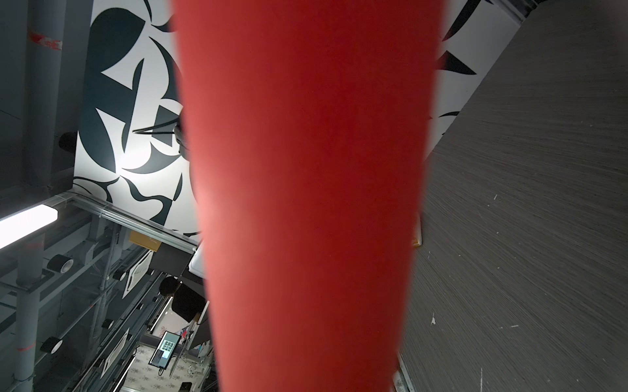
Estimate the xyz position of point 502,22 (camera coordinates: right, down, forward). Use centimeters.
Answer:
(50.4, -41.2, 55.3)

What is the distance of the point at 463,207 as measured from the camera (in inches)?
18.28

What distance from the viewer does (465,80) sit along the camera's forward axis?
0.608m

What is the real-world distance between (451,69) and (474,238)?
1.458ft

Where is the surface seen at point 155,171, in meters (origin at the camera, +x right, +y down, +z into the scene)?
(-0.457, -0.077, 0.685)

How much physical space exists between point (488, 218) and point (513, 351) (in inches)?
7.87

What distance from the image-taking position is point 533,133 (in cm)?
39.3

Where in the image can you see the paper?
(305, 170)

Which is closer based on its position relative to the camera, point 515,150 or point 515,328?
point 515,328

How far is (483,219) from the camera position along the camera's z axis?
41.6cm

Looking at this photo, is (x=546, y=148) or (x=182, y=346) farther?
(x=546, y=148)

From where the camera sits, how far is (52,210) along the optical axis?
605mm

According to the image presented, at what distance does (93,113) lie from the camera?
2.023 feet

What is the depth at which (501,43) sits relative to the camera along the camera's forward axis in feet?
1.877

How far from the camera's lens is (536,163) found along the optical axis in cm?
36.9

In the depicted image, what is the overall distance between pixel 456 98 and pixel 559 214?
0.427 metres

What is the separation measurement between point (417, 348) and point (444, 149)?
63.0 cm

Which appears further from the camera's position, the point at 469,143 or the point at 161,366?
the point at 469,143
